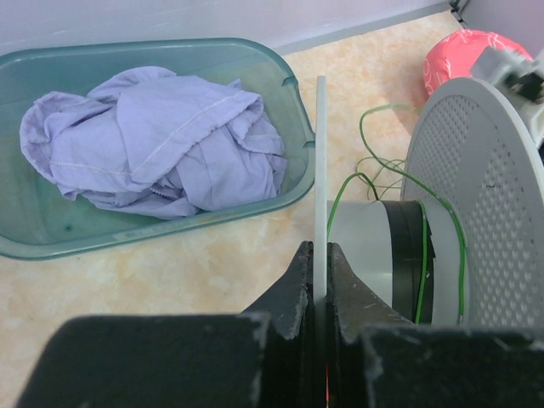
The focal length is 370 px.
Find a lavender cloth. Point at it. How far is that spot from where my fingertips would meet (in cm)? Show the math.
Where the fingertips would meet: at (321, 251), depth: about 14.9 cm
Lavender cloth: at (161, 146), depth: about 40.2 cm
Forward = object depth - fingertip depth = 40.2 - 14.9 = 25.3 cm
Right of the fingertips: about -17.6 cm
Down from the fingertips: about -8.2 cm
Straight-line distance = sqrt(forward^2 + right^2 + down^2) = sqrt(25.3^2 + (-17.6)^2 + (-8.2)^2) = 31.9 cm
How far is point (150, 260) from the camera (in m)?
0.43
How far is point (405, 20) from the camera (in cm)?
72.1
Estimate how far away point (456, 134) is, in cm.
16.1
